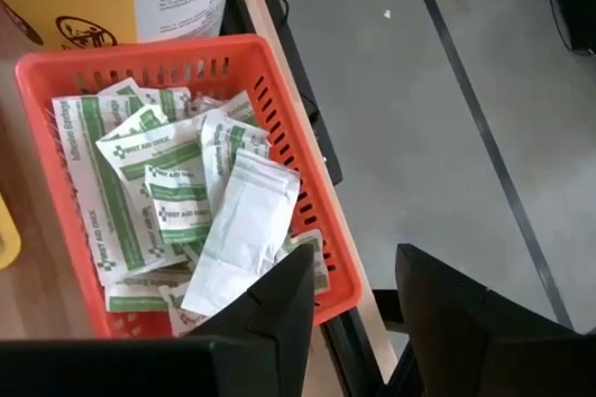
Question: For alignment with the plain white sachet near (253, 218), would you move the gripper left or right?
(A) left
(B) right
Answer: A

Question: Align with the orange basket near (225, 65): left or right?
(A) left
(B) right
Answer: A

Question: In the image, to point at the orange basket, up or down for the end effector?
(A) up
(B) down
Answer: A

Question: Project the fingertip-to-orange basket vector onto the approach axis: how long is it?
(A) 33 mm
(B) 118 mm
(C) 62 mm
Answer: B

